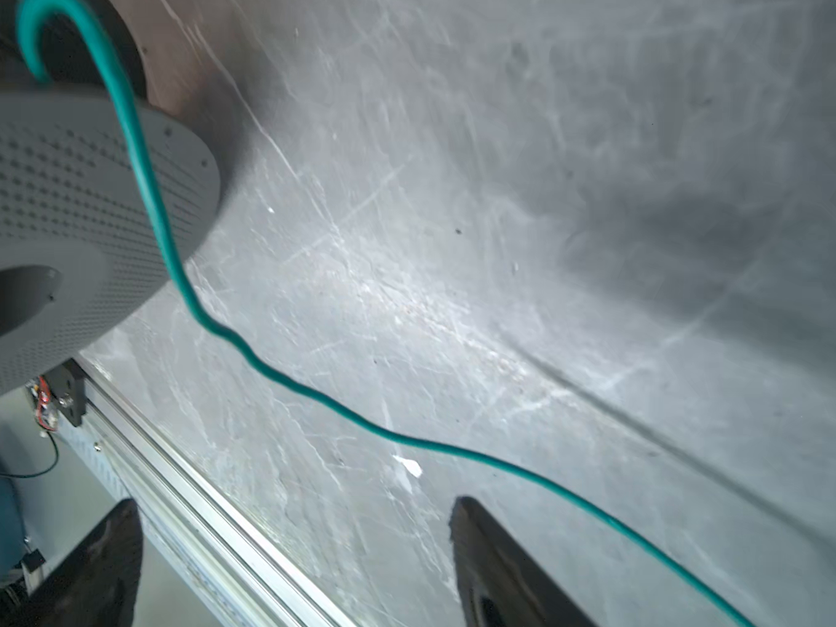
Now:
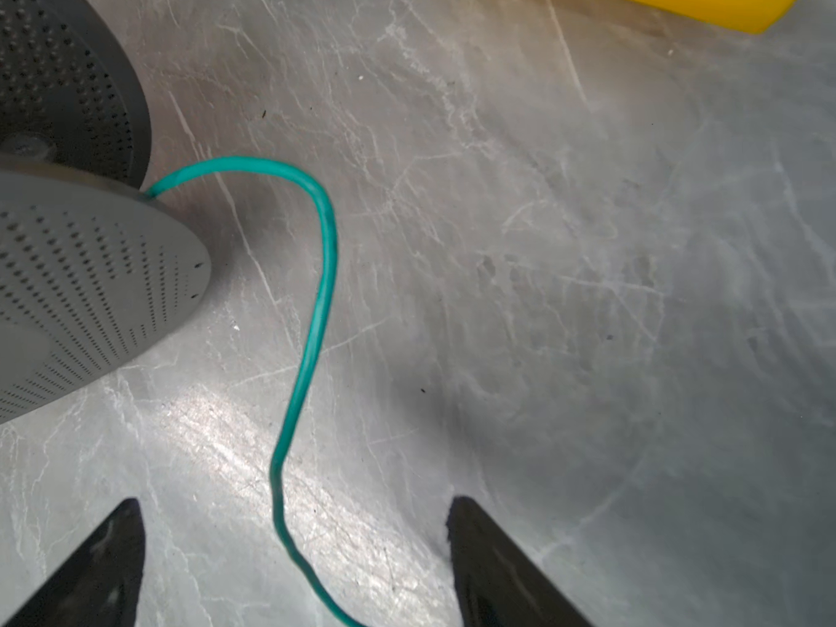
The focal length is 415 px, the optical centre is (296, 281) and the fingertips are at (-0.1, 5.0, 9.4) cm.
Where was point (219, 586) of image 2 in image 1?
[315, 426]
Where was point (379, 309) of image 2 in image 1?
[396, 152]
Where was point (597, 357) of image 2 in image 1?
[686, 136]
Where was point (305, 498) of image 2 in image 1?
[365, 352]
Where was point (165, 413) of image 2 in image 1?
[240, 299]
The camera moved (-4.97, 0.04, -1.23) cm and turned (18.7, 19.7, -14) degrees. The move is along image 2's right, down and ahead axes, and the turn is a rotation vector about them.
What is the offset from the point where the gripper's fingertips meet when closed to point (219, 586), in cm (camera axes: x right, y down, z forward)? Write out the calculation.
Same point in image 1: (315, 426)
Lens distortion: small
Without the rotation = (315, 426) rotated by (-18.7, -19.7, 14) degrees = (90, 602)
Shift in x = 90 − 219 = -129 px
Pixels from centre = 90 − 296 = -206 px
Depth = (focal length × move right − pixels from centre × move ahead) ÷ shift = (415 × (-4.97) − (-206) × (-1.23)) ÷ (-129) = (-2062.55 − 253.38) ÷ (-129) = -2315.93 ÷ (-129) = 18.0 cm
Right of the camera ≈ -3.3 cm
Down from the camera ≈ 12.4 cm
Offset = (right, down, depth) − fingertips = (-3.3, 12.4, 18.0) − (-0.1, 5.0, 9.4) = (-3.2, 7.4, 8.6) cm
Between the fingers? no
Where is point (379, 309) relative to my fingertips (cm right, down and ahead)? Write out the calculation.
Same point in image 1: (396, 152)
Lens distortion: small
Without the rotation = (396, 152) rotated by (-18.7, -19.7, 14) degrees = (261, 302)
Shift in x = 261 − 379 = -118 px
Pixels from centre = 261 − 296 = -35 px
Depth = (focal length × move right − pixels from centre × move ahead) ÷ shift = (415 × (-4.97) − (-35) × (-1.23)) ÷ (-118) = (-2062.55 − 43.05) ÷ (-118) = -2105.6 ÷ (-118) = 17.8 cm
Right of the camera = (x − centre x) × depth ÷ focal length = (379 − 296) × 17.8 ÷ 415 = 3.6 cm
Down from the camera = (y − centre y) × depth ÷ focal length = (309 − 281) × 17.8 ÷ 415 = 1.2 cm
Offset = (right, down, depth) − fingertips = (3.6, 1.2, 17.8) − (-0.1, 5.0, 9.4) = (3.7, -3.8, 8.4) cm
Between the fingers? no
